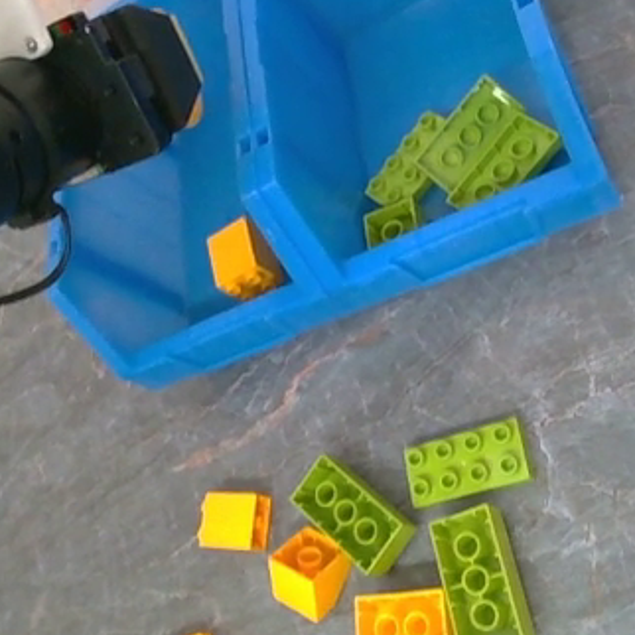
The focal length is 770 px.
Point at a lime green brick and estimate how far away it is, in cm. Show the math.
Pixel: (482, 458)
Endpoints: (408, 477), (523, 448)
Apparent size = √((523 - 408)² + (477 - 448)²) = 119 px
Real size ≈ 6.2 cm
Distance = focal length × real size / apparent size = 770 × 6.2 / 119 = 40.1 cm
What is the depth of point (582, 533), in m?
0.361
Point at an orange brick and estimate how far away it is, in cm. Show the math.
Pixel: (403, 626)
Endpoints: (355, 631), (448, 624)
Apparent size = √((448 - 355)² + (631 - 624)²) = 93 px
Real size ≈ 4.7 cm
Distance = focal length × real size / apparent size = 770 × 4.7 / 93 = 38.9 cm
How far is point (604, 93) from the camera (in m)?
0.429
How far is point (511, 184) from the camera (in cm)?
42.7
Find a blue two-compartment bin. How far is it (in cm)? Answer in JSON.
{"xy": [346, 12], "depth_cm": 51.8}
